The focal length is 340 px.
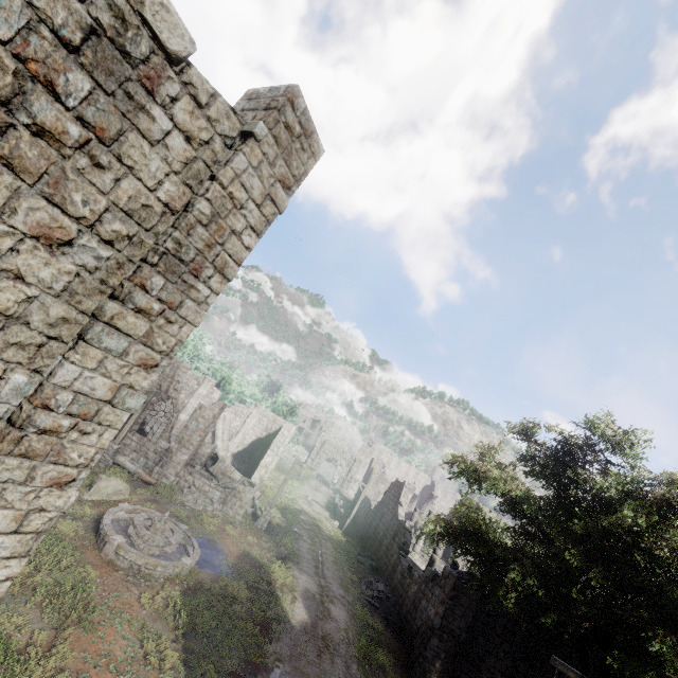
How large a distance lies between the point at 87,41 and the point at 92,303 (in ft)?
10.0

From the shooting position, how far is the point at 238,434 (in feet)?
130

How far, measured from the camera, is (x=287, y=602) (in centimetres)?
1520

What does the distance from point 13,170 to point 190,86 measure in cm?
249

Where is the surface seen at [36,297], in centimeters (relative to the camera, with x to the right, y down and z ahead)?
(-377, -52, 422)

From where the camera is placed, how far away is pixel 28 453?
4453mm

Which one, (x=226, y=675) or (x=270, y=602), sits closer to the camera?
(x=226, y=675)

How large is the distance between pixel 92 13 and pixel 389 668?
21.6 meters

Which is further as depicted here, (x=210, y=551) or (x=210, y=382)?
(x=210, y=382)

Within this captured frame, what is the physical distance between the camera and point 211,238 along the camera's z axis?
552 cm

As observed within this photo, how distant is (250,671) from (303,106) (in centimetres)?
1532

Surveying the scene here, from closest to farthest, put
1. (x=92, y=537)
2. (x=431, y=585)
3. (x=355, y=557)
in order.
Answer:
1. (x=92, y=537)
2. (x=431, y=585)
3. (x=355, y=557)

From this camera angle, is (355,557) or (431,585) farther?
(355,557)

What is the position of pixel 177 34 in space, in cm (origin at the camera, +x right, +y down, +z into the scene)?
(-210, -397, 441)

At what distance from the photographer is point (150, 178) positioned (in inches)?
188

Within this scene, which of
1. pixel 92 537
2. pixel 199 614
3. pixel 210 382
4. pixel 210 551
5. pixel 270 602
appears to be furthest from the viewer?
pixel 210 382

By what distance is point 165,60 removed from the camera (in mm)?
4449

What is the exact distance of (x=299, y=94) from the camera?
19.3ft

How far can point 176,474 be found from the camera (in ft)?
68.1

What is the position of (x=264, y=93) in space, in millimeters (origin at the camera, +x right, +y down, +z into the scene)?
(-1343, -4408, 6094)

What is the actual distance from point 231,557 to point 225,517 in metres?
4.21

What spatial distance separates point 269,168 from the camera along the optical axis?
234 inches

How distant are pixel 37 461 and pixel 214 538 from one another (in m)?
15.2
